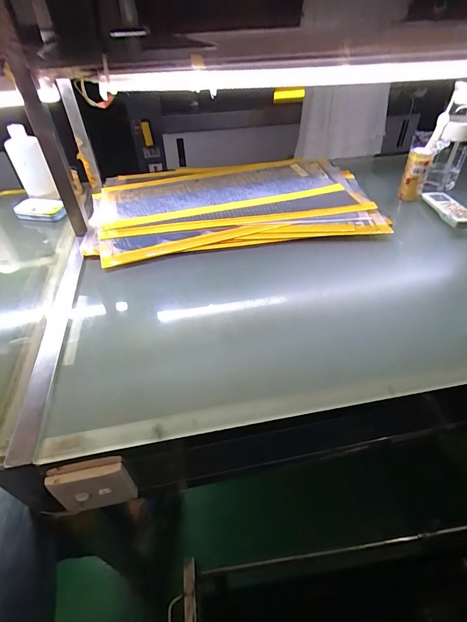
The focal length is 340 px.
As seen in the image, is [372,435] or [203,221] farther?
[203,221]

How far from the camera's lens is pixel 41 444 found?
0.381m

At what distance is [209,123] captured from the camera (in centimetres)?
152.9

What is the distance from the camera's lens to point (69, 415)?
0.412 m

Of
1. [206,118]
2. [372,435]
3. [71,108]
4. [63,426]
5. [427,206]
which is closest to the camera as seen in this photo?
[63,426]

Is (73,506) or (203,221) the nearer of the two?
(73,506)

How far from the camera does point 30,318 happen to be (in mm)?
849

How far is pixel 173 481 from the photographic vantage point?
18.04 inches

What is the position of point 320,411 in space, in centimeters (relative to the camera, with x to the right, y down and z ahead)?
(10.4, 12.1, 40.5)

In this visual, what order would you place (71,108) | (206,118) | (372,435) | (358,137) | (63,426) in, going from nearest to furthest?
(63,426)
(372,435)
(71,108)
(358,137)
(206,118)

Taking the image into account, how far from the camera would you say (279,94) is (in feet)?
5.235

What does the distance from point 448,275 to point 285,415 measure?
84.5 cm

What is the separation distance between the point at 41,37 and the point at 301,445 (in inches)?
31.47

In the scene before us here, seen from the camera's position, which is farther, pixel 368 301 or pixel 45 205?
pixel 368 301

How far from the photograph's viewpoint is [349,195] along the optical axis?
0.809 meters

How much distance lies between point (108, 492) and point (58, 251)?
1.488 ft

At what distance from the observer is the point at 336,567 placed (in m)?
0.558

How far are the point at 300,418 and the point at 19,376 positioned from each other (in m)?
0.782

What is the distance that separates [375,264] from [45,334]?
35.59 inches

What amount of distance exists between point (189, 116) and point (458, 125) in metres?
0.986

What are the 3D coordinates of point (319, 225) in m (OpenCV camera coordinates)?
(0.177, -0.177, 0.697)

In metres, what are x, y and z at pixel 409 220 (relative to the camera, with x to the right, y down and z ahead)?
(0.441, -0.226, 0.842)

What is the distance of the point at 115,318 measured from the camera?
35.57 inches
